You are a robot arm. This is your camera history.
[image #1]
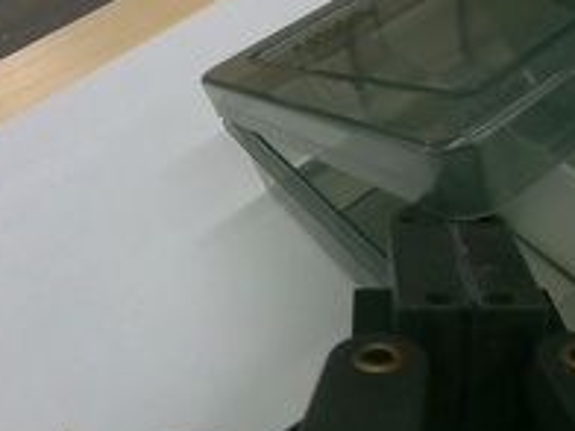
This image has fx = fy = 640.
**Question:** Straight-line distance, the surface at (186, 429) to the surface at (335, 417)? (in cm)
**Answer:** I get 12.4 cm.

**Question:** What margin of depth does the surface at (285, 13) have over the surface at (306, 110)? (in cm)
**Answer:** It's 14.9 cm farther away.

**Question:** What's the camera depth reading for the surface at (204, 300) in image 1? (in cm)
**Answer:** 20.4 cm, roughly.

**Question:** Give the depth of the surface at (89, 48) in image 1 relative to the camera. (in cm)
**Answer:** Somewhere near 36.8 cm.

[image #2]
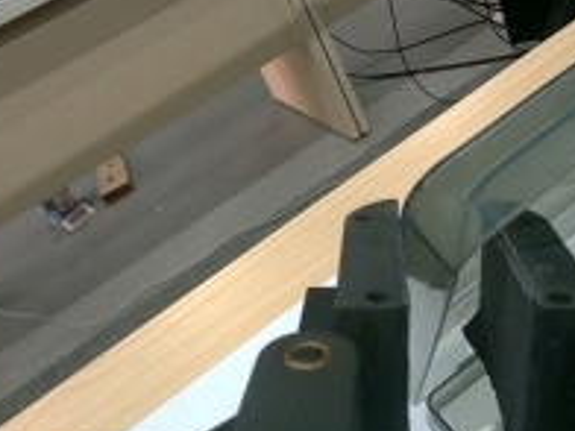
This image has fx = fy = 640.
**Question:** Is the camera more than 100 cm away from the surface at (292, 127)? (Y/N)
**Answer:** Y

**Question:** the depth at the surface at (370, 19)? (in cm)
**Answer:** It's about 228.2 cm away.

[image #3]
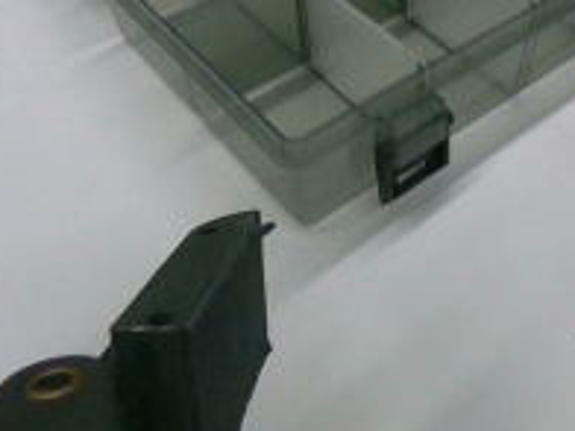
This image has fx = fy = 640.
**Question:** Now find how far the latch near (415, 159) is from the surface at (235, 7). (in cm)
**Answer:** Close to 7.5 cm.

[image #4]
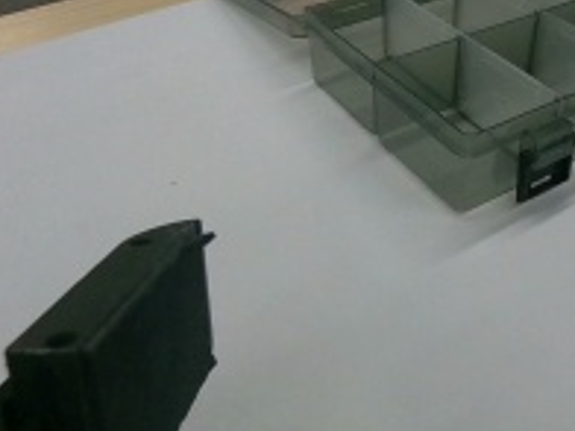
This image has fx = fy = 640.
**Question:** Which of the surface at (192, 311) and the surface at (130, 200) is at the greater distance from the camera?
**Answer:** That would be the surface at (130, 200).

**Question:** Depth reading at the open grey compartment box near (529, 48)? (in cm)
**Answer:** That's 30.0 cm.

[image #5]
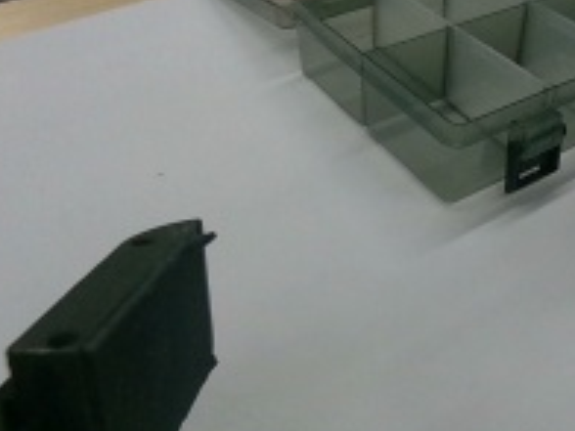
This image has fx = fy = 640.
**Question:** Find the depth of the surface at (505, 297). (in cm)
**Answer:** Around 21.9 cm.

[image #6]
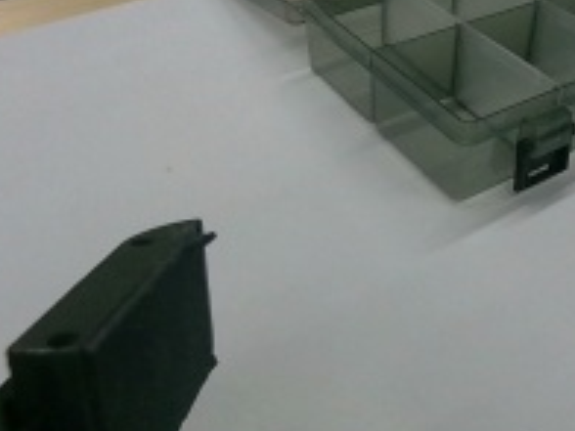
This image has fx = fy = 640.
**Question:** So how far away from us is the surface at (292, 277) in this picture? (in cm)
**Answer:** It's about 23.3 cm away.

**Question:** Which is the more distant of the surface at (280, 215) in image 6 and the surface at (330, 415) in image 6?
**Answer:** The surface at (280, 215) in image 6 lies farther out.

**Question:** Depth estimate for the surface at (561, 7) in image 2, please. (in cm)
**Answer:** Somewhere near 131.8 cm.

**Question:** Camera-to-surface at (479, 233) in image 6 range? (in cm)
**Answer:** Roughly 24.0 cm from the viewpoint.

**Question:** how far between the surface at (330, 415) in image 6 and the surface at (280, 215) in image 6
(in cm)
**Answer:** Looks like 8.9 cm.

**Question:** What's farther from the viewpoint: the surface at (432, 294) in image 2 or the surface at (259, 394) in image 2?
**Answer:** That's the surface at (432, 294) in image 2.

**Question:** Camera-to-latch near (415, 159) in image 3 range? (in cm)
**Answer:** The depth is 19.3 cm.

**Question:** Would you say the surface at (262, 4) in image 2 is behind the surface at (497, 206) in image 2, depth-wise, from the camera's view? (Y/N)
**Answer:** Y

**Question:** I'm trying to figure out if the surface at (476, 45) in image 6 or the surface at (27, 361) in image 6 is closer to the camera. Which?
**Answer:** Pretty sure it's the surface at (27, 361) in image 6.

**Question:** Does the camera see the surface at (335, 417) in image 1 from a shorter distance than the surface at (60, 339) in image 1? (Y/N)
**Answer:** Y

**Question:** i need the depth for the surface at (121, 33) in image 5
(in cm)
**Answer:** I'd say 37.8 cm.

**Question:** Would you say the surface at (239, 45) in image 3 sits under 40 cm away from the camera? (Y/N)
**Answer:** Y

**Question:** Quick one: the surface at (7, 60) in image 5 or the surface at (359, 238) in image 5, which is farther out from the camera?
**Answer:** Looks like the surface at (7, 60) in image 5.

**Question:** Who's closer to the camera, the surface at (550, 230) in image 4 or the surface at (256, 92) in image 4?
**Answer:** That would be the surface at (550, 230) in image 4.

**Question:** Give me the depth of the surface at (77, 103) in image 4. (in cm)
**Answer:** Around 33.8 cm.

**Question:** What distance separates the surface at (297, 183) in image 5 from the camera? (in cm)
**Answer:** The depth is 27.3 cm.

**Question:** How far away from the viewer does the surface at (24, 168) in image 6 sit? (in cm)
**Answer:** 29.0 cm, roughly.

